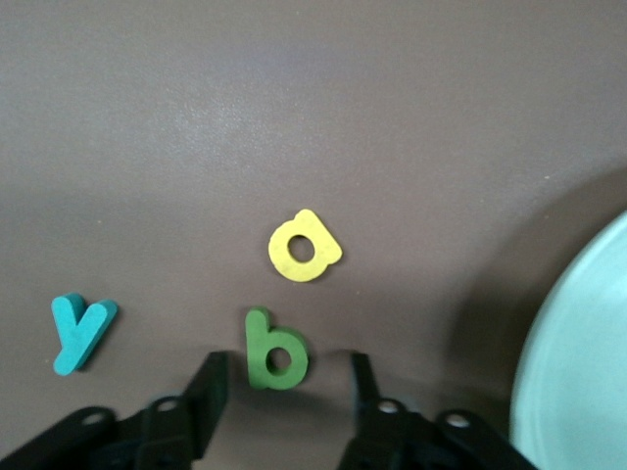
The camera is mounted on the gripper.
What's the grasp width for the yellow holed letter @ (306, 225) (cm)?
2.6 centimeters or so.
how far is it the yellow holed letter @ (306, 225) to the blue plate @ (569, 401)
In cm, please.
12.2 centimeters or so.
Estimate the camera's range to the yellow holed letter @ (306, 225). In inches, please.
Around 5.9 inches.
